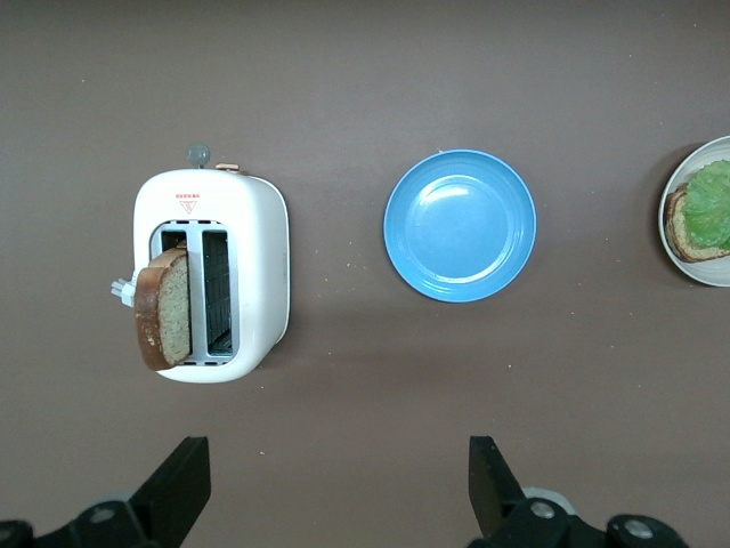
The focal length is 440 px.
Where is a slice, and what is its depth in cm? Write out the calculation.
Position in the image: (163, 296)
Endpoints: (160, 256), (164, 367)
Span in the image = √((164 - 160)² + (367 - 256)²) = 111 px
Actual span ≈ 10.3 cm
Distance from the camera = focal length × actual span / span in the image = 440 × 10.3 / 111 = 40.8 cm
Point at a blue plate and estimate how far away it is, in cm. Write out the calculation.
Position in the image: (460, 225)
Endpoints: (384, 226), (535, 226)
Span in the image = 535 - 384 = 151 px
Actual span ≈ 19.6 cm
Distance from the camera = focal length × actual span / span in the image = 440 × 19.6 / 151 = 57.1 cm
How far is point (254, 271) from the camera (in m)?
0.449
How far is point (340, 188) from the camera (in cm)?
59.2
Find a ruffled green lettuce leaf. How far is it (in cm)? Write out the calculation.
Position in the image: (708, 188)
Endpoints: (707, 164), (707, 246)
Span in the image = 246 - 164 = 82 px
Actual span ≈ 10.3 cm
Distance from the camera = focal length × actual span / span in the image = 440 × 10.3 / 82 = 55.3 cm
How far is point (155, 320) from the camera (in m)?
0.380
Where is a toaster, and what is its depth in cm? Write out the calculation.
Position in the image: (229, 216)
Endpoints: (200, 146), (200, 381)
Span in the image = 381 - 146 = 235 px
Actual span ≈ 24.2 cm
Distance from the camera = focal length × actual span / span in the image = 440 × 24.2 / 235 = 45.3 cm
